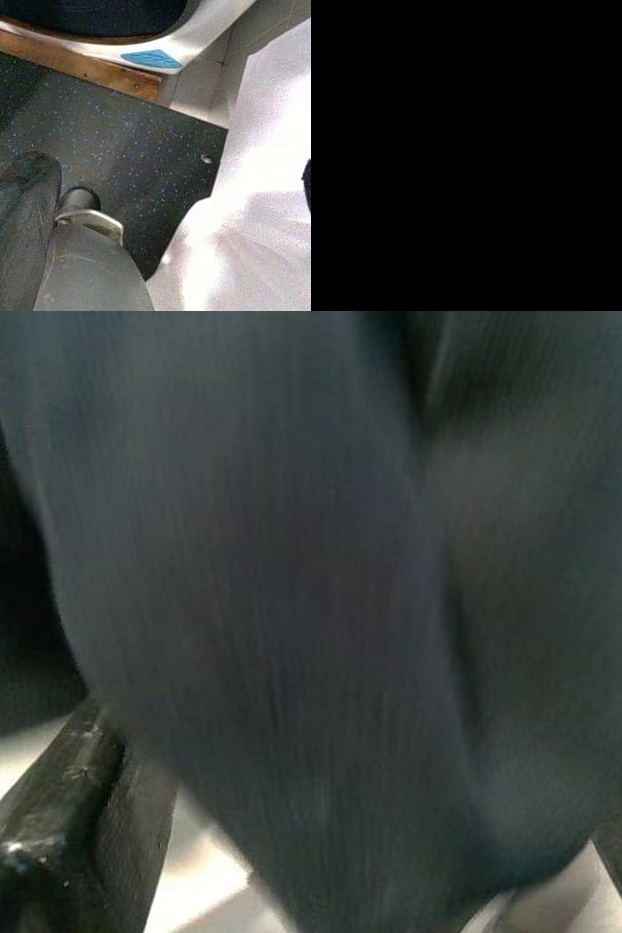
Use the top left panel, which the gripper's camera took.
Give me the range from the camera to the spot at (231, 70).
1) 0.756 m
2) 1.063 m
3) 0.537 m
1
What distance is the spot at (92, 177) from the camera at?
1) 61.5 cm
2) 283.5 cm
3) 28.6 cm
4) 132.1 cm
1
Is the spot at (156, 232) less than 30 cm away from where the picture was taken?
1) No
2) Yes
1
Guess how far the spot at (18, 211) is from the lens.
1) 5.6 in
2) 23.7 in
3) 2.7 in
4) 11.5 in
3
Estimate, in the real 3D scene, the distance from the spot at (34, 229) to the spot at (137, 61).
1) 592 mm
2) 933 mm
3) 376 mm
1
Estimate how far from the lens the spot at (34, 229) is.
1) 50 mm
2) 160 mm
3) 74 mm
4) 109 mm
3
